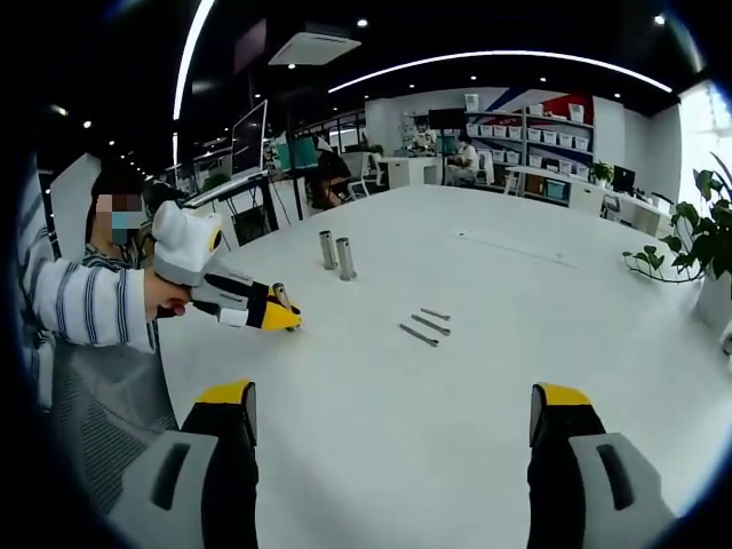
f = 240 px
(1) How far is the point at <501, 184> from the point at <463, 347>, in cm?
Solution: 497.3 cm
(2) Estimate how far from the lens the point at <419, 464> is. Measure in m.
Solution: 0.136 m
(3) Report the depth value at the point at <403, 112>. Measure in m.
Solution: 5.018 m
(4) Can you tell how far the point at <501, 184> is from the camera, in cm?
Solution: 416.0 cm
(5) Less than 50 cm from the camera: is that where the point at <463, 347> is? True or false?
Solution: true
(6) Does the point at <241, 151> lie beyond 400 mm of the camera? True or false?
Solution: true
